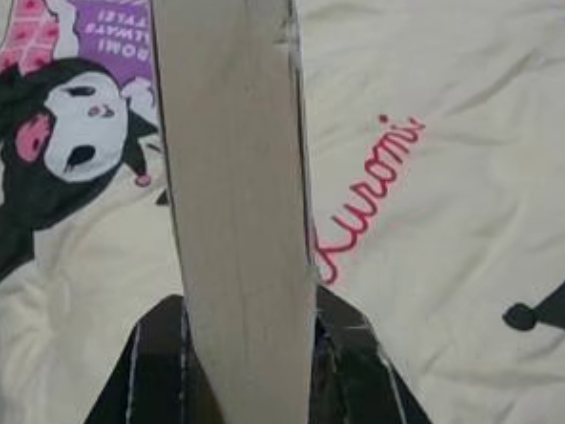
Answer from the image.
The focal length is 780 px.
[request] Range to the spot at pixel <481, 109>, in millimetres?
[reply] 535
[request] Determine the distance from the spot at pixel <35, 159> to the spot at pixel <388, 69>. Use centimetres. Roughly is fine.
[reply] 25
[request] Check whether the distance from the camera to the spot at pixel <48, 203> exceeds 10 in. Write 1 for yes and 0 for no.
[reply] 1
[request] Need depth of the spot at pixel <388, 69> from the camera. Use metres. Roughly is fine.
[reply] 0.55
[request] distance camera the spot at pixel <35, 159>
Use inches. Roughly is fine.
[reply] 21
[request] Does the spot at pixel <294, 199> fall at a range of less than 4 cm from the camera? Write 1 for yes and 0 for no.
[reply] 0
